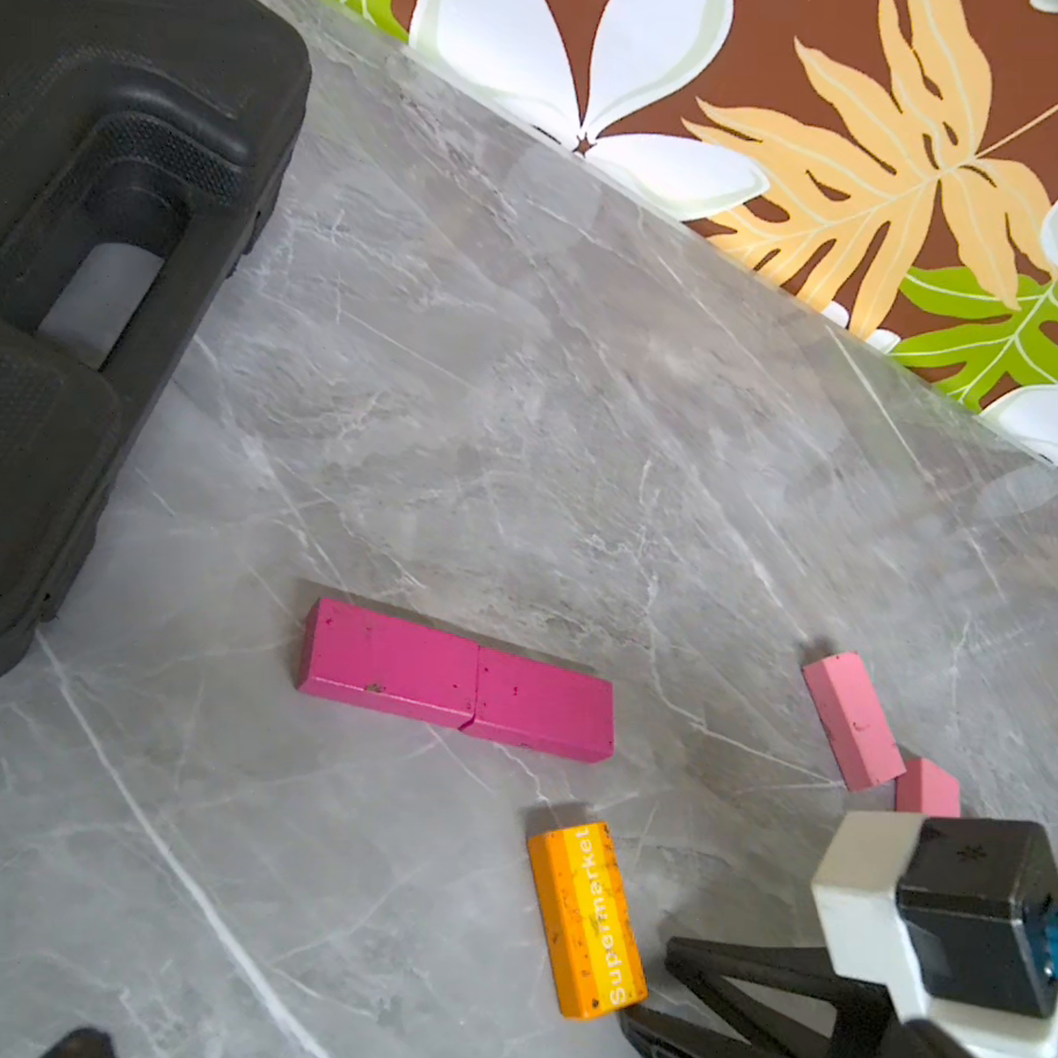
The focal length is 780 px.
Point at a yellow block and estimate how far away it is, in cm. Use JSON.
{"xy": [575, 855], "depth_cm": 27.3}
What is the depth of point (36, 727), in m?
0.220
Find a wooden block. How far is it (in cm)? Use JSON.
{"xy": [845, 701], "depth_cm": 37.6}
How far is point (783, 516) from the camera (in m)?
0.426
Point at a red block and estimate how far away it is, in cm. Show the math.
Pixel: (552, 710)
Edge pixels: (536, 749), (554, 666)
Apparent span = sqrt((554 - 536)^2 + (749 - 666)^2) = 85 px
Physical span: about 3.1 cm
Distance from the camera = focal length * physical span / apparent span = 780 * 3.1 / 85 = 28.4 cm
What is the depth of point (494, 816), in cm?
28.1
